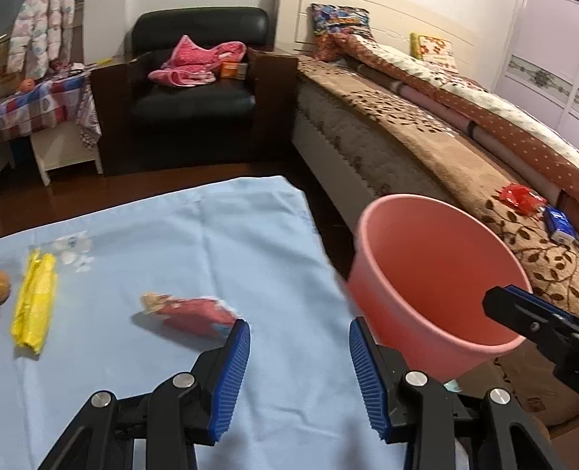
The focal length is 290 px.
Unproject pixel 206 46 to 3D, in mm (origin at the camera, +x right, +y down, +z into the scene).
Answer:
(-466, -1055, 1309)

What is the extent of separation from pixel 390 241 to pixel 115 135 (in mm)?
1256

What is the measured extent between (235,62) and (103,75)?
69.0cm

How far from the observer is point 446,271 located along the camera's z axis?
0.37 metres

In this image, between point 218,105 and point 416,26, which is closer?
point 218,105

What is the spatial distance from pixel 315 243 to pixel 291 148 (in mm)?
1174

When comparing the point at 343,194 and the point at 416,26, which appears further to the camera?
the point at 416,26

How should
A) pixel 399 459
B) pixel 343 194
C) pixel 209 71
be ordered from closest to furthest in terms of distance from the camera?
pixel 399 459
pixel 343 194
pixel 209 71

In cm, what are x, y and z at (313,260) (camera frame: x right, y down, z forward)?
(2.3, 2.5, 27.8)

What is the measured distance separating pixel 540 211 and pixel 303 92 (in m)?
1.06

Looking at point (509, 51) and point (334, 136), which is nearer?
point (334, 136)

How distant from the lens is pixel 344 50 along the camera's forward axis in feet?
4.12

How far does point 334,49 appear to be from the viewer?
1.33 meters

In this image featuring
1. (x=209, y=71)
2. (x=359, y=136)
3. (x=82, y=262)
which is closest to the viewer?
(x=82, y=262)

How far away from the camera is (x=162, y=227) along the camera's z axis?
0.930ft

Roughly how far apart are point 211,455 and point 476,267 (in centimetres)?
37.9

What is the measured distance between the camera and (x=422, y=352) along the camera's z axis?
207 millimetres

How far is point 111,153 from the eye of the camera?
3.702 ft

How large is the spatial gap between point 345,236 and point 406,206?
28.04 inches

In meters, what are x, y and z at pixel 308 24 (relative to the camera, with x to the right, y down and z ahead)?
(0.100, -1.319, 1.445)

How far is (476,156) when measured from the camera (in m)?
0.57

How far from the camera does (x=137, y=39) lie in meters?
1.19

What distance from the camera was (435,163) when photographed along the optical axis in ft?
1.79
